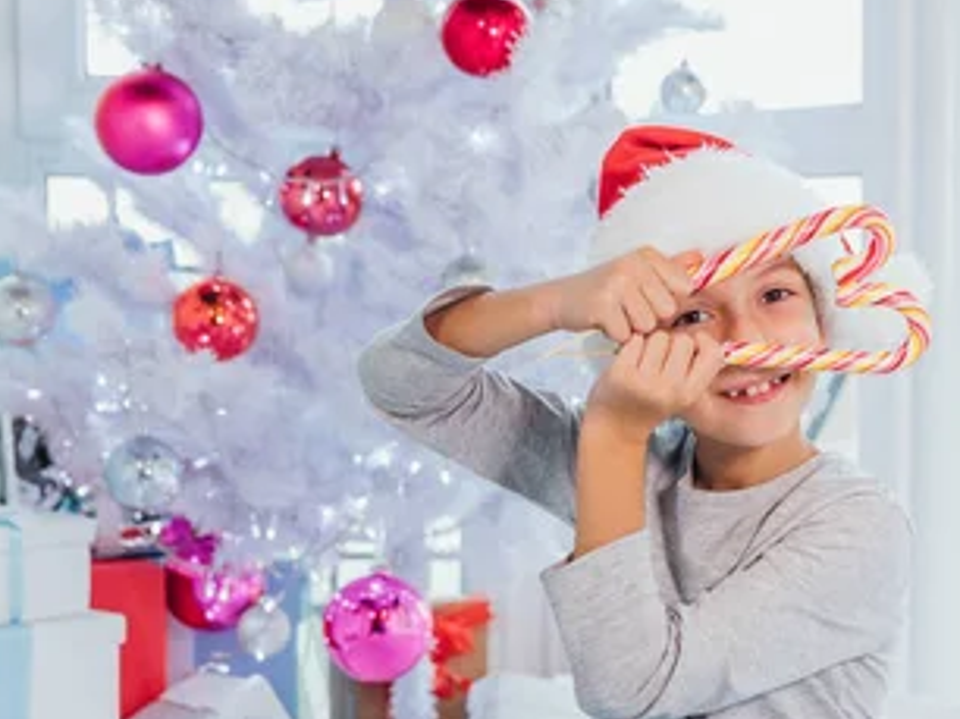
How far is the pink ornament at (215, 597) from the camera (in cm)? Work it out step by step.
Opposite edges: (165, 583), (264, 593)
True size ≈ 11.4 cm
Size in the image = √((264 − 165)² + (593 − 583)²) = 100 px
Focal length ≈ 2310 px
Depth = focal length × true size ÷ size in the image = 2310 × 11.4 ÷ 100 = 263.3 cm
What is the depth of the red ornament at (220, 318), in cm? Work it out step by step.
Opposite edges: (171, 318), (260, 318)
True size ≈ 9.8 cm
Size in the image = 260 − 171 = 89 px
Depth = focal length × true size ÷ size in the image = 2310 × 9.8 ÷ 89 = 254.4 cm
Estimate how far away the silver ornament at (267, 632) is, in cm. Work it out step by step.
Opposite edges: (242, 646), (286, 612)
True size ≈ 6.3 cm
Size in the image = √((286 − 242)² + (646 − 612)²) = 56 px
Depth = focal length × true size ÷ size in the image = 2310 × 6.3 ÷ 56 = 259.9 cm
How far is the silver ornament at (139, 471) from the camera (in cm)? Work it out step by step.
Opposite edges: (144, 435), (144, 514)
True size ≈ 8.5 cm
Size in the image = 514 − 435 = 79 px
Depth = focal length × true size ÷ size in the image = 2310 × 8.5 ÷ 79 = 248.5 cm
